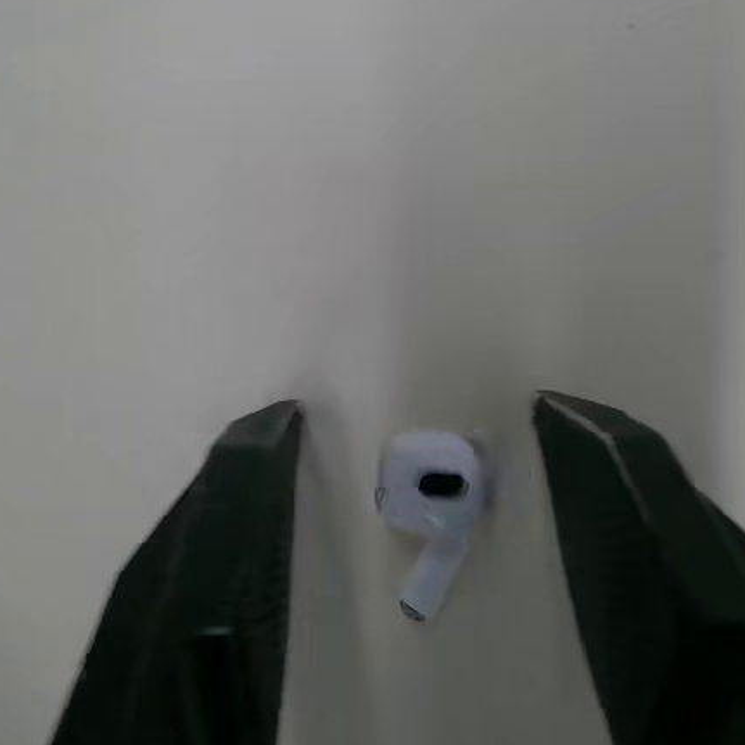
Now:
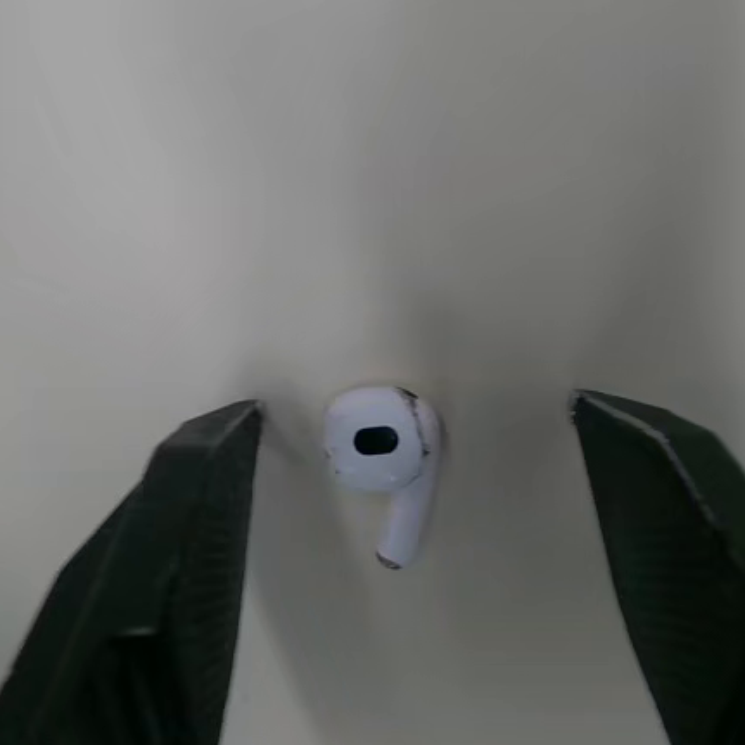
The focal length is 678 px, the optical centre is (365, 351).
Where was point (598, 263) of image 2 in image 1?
[689, 365]
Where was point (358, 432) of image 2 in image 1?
[426, 476]
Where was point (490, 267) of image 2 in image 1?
[588, 345]
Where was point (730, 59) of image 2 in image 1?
out of view
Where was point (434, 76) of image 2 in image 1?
[576, 162]
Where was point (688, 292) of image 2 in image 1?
out of view
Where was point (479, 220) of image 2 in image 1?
[588, 299]
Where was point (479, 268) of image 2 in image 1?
[578, 345]
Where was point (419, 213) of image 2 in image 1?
[534, 280]
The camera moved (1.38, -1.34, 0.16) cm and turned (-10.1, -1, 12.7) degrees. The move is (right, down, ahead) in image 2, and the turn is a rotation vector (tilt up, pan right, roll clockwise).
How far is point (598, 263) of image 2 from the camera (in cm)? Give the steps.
In image 1: (689, 365)
Lens distortion: small
Without the rotation = (689, 365) rotated by (10.1, 1, -12.7) degrees = (692, 169)
Disparity in x = 692 - 598 = 94 px
Pixels from centre = 692 - 365 = 327 px
Depth = (focal length * move right - pixels from centre * move ahead) / disparity = (678 * 1.38 - 327 * 0.16) / 94 = (935.64 - 52.32) / 94 = 883.32 / 94 = 9.4 cm
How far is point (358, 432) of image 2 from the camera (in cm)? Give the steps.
In image 1: (426, 476)
Lens distortion: small
Without the rotation = (426, 476) rotated by (10.1, 1, -12.7) degrees = (449, 339)
Disparity in y = 339 - 432 = -93 px
Pixels from centre = 339 - 351 = -12 px
Depth = (focal length * move down - pixels from centre * move ahead) / disparity = (678 * (-1.34) - (-12) * 0.16) / (-93) = (-908.52 - (-1.92)) / (-93) = -906.6 / (-93) = 9.7 cm
